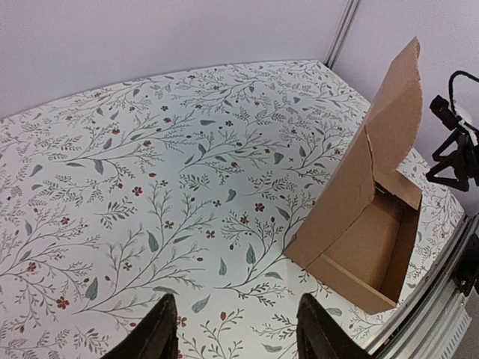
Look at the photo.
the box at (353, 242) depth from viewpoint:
39.6 centimetres
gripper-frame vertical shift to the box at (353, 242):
18.3 centimetres down
